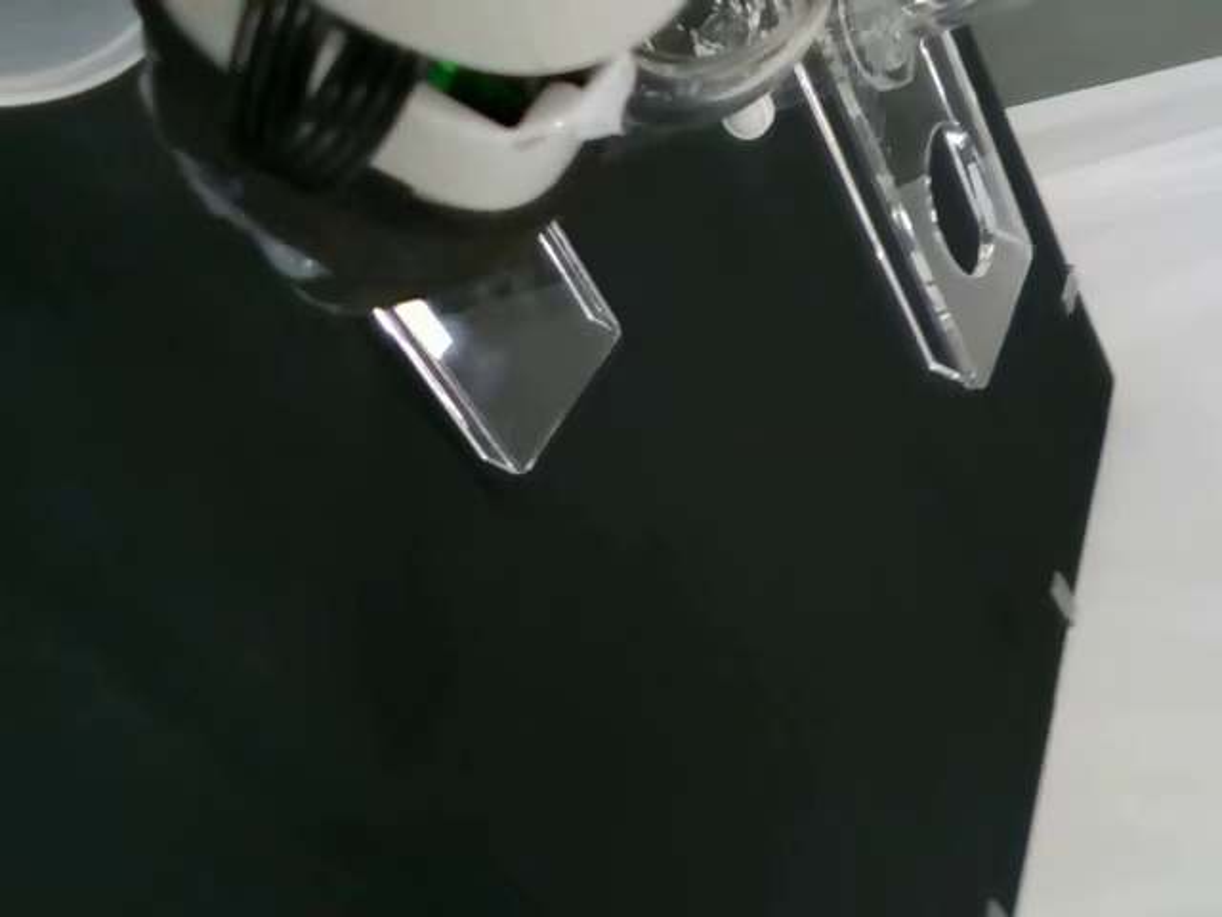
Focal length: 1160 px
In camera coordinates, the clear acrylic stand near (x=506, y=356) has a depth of 0.45 m.
